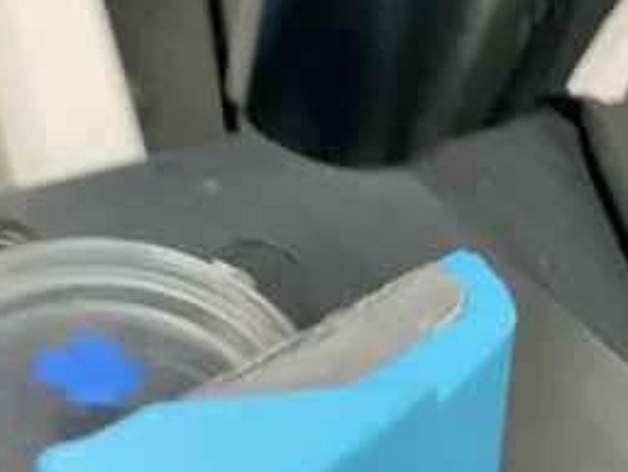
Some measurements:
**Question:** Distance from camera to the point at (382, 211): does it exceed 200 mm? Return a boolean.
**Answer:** True

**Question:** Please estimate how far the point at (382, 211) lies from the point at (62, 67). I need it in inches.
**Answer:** Looks like 4.3 in.

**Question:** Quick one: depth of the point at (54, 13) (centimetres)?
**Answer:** The camera is 33.1 cm from the point at (54, 13).

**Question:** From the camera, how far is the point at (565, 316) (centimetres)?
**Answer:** Approximately 30.4 cm.

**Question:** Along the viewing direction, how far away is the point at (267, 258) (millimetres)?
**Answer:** It's roughly 304 mm from the lens.

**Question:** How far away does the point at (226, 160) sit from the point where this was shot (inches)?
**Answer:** About 13.3 in.

